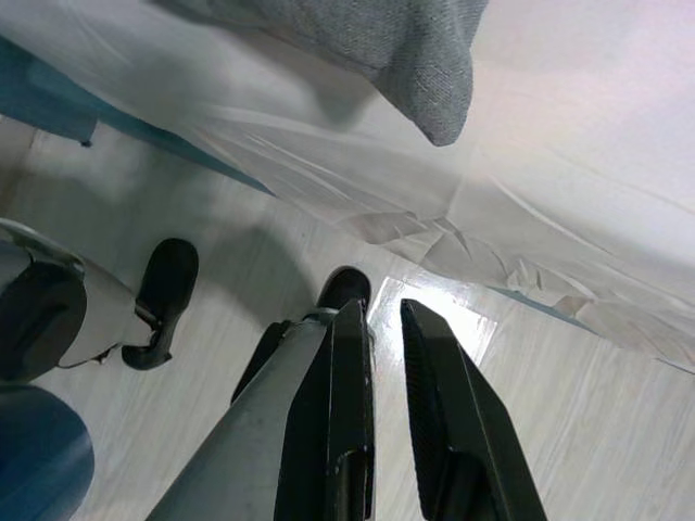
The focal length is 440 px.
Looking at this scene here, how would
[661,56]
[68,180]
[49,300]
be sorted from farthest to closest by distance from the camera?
[68,180] > [49,300] > [661,56]

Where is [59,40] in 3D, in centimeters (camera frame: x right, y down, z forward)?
(-16.2, -11.9, 24.5)

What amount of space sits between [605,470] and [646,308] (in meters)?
0.598

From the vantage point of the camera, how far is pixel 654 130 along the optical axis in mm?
211

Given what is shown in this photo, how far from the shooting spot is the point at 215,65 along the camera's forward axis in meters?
0.225

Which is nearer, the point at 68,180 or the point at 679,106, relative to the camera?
the point at 679,106

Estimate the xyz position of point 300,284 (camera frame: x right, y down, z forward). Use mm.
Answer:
(-71, 49, 661)

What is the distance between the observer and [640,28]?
20.0cm

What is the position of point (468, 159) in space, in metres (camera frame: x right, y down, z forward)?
(0.062, -0.048, 0.224)

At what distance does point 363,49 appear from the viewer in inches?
5.41

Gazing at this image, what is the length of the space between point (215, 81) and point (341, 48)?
0.115 meters

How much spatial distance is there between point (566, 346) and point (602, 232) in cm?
54.3

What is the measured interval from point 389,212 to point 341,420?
0.236 m

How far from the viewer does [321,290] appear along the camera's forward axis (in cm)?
66.1

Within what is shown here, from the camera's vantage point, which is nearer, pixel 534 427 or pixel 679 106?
pixel 679 106

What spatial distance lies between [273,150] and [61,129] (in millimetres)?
462

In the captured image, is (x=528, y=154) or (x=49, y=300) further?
(x=49, y=300)

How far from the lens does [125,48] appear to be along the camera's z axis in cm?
23.6

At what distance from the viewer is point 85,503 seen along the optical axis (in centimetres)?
65.6

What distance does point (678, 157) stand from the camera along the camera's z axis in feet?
0.694

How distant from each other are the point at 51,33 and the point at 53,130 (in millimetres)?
389

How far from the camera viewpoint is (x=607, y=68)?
206mm

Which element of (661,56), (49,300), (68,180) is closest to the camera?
(661,56)
